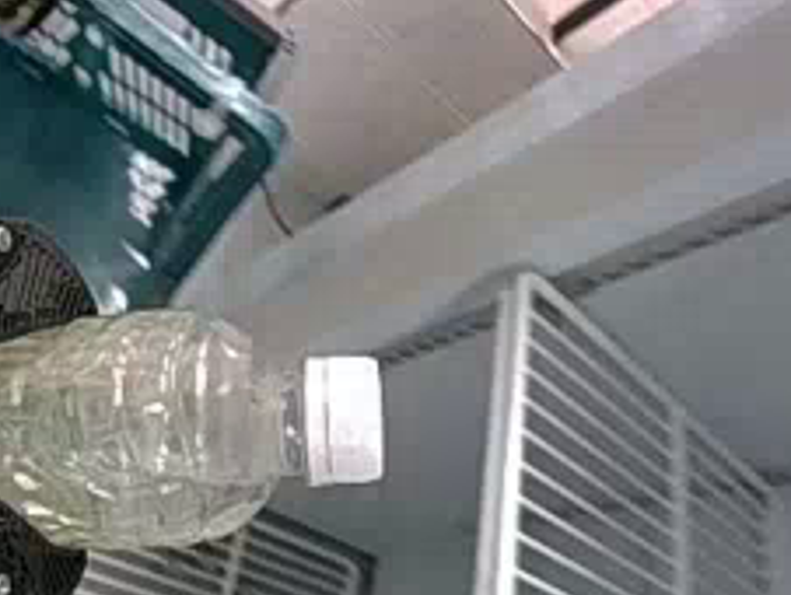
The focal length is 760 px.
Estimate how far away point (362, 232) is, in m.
0.411
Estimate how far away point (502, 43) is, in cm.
110.5
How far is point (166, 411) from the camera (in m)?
0.141
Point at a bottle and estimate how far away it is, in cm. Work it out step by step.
Pixel: (113, 421)
Opposite edges: (40, 334), (40, 526)
Span in the image = 526 - 334 = 192 px
Physical span ~ 3.6 cm
Distance from the camera = focal length * physical span / span in the image = 760 * 3.6 / 192 = 14.2 cm
